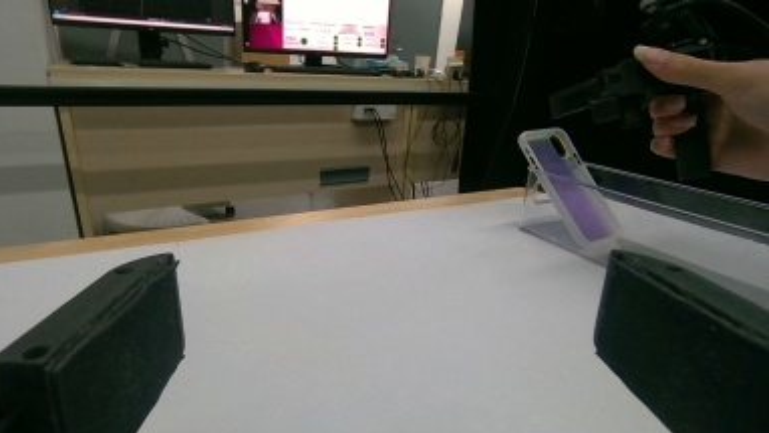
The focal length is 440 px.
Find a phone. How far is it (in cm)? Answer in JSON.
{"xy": [548, 148], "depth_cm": 50.3}
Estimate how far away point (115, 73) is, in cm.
120.4
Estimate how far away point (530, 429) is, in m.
0.224
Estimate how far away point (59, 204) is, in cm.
126.4
